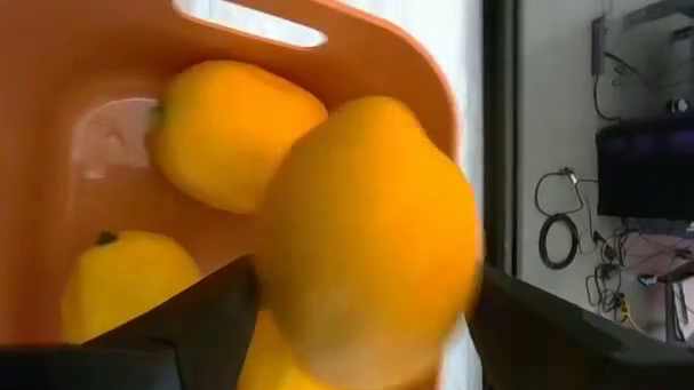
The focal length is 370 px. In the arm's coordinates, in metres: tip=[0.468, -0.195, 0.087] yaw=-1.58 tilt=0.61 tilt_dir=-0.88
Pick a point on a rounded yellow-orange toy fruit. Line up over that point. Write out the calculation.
Rounded yellow-orange toy fruit: pixel (368, 246)
Where the gripper would land: (367, 272)
Gap right in the image ~ -0.018 m
Gap up in the image ~ 0.010 m
Image right, in the arm's axes = (cos(yaw), sin(yaw)) = (cos(-1.58), sin(-1.58)) = (-0.009, -1.000)
Image up, in the arm's axes = (-sin(yaw), cos(yaw)) = (1.000, -0.009)
Move = gap right * image right + gap up * image up = -0.018 * (-0.009, -1.000) + 0.010 * (1.000, -0.009) = (0.010, 0.018) m
New position = tip + move = (0.468, -0.195) + (0.010, 0.018) = (0.478, -0.177) m
Length of the move = sqrt(0.010**2 + 0.018**2) = 0.021 m
Lined up before the move (within 0.02 m)? 0.021 >= 0.02, so no
